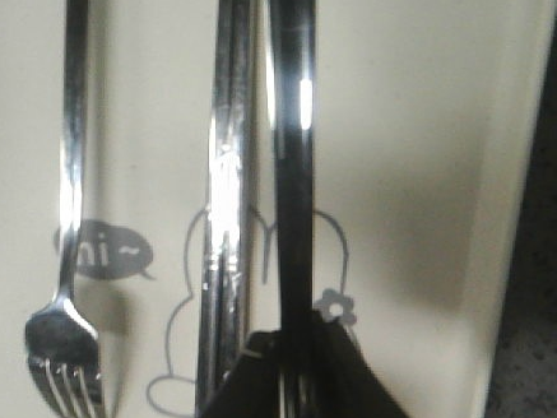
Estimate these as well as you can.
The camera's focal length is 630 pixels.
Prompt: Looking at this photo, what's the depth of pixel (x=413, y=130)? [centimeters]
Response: I'd estimate 16.0 cm.

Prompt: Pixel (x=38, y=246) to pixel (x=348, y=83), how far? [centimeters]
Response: Around 10.8 cm.

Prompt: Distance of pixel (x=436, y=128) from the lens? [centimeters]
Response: Maybe 15.8 cm.

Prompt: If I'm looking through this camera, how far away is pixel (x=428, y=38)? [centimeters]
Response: Looks like 15.4 cm.

